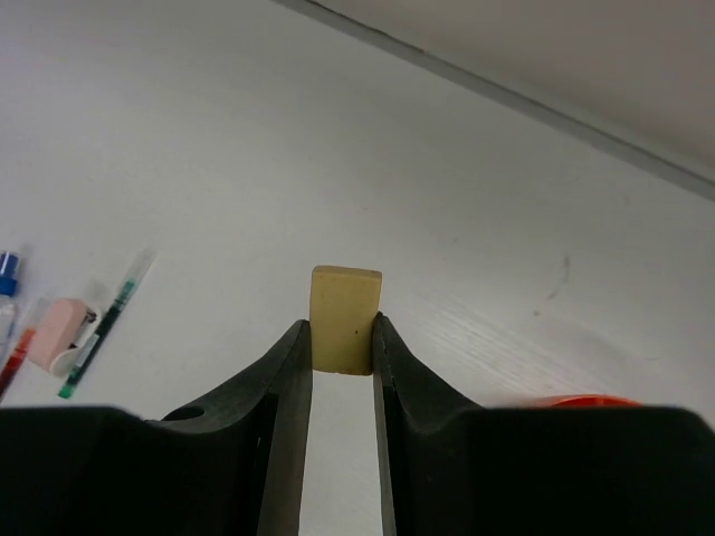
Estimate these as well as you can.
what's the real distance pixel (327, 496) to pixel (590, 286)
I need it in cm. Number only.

28

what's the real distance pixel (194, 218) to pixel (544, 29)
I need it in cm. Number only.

35

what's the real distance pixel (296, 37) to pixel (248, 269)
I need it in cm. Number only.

26

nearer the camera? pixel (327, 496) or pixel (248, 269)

pixel (327, 496)

